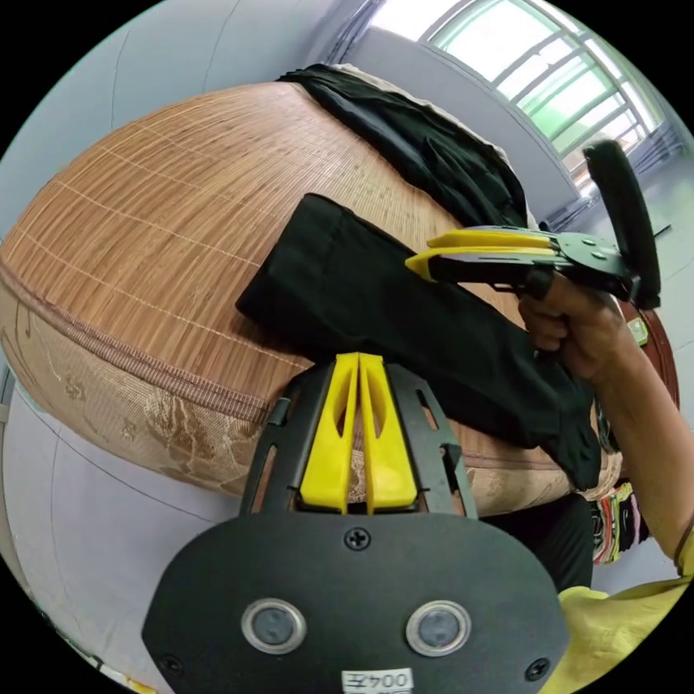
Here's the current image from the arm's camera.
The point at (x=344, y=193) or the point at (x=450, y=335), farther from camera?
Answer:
The point at (x=344, y=193).
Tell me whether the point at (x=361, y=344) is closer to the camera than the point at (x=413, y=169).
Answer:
Yes.
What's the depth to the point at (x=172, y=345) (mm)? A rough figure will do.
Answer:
181 mm.
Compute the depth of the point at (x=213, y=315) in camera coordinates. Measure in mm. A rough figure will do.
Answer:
210 mm.
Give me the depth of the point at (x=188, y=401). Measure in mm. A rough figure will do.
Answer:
172 mm.
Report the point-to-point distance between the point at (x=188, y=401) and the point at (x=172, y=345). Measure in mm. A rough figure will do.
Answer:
56 mm.
